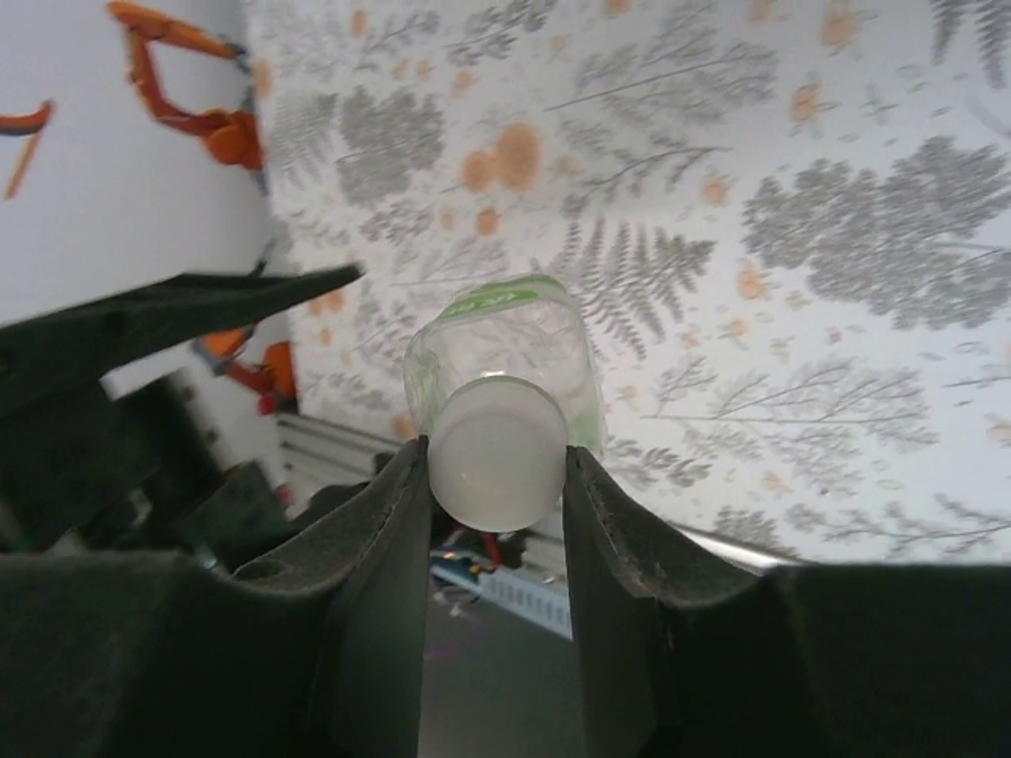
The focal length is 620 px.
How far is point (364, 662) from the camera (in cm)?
7.3
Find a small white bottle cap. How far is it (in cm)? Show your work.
Position in the image: (499, 435)
Edge pixels: (489, 531), (504, 377)
Apparent size = sqrt((504 - 489)**2 + (531 - 377)**2) = 155 px
Real size ~ 3.7 cm
Depth = focal length * real size / apparent size = 620 * 3.7 / 155 = 14.8 cm
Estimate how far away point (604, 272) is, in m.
0.423
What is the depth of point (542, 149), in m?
0.434
